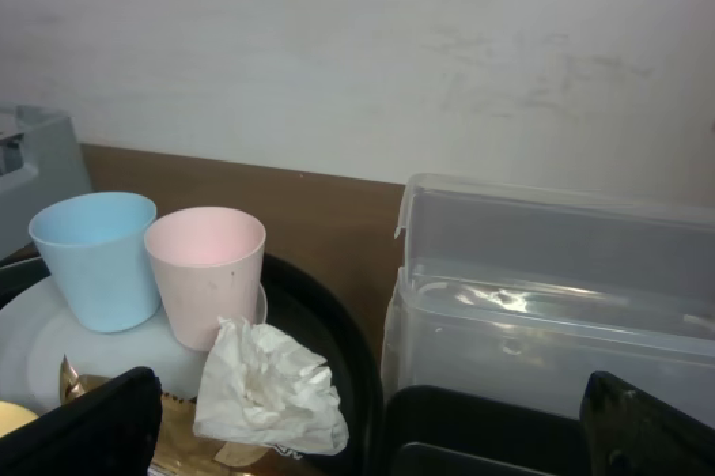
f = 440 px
(1) If you had to point to where the blue cup isn't, would you point left or right of centre? Answer in JSON.
Solution: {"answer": "right"}
(2) To slide the blue cup to the nearest side edge of the photo, which way should it move, left or right? Answer in JSON.
Solution: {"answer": "left"}
